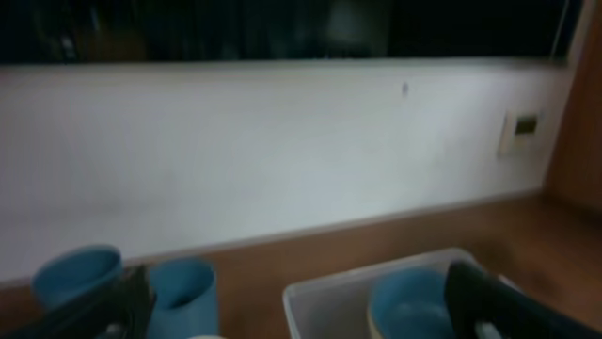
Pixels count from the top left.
In the wrist camera view, aligning the jaws with the container located at (x=324, y=300) takes a move of 3.3 centimetres to the right and 29.3 centimetres down.
The gap from the gripper tips to the blue cup located at (x=87, y=268) is around 41.3 centimetres.
Only counting the approach direction, the container located at (x=324, y=300) is forward of the fingertip plane by 24.3 centimetres.
